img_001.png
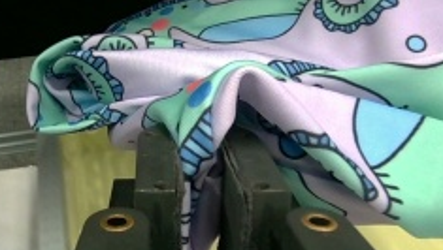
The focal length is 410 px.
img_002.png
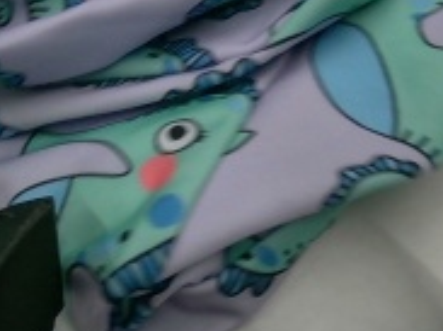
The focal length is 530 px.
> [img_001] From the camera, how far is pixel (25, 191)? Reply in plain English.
26.7 cm, roughly.
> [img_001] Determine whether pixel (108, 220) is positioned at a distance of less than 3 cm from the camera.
nope
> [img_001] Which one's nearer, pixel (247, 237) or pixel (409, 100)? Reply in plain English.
Pixel (247, 237), by the look of it.
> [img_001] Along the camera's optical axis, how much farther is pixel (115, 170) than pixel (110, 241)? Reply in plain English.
It's 22.1 cm deeper.
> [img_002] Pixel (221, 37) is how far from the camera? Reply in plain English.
Estimated at 12.8 cm.
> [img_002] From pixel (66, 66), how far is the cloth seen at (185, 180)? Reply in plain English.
Approximately 3.8 cm.
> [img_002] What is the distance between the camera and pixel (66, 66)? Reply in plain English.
The camera is 12.1 cm from pixel (66, 66).
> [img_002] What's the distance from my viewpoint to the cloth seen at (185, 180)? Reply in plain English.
I'd estimate 11.3 cm.
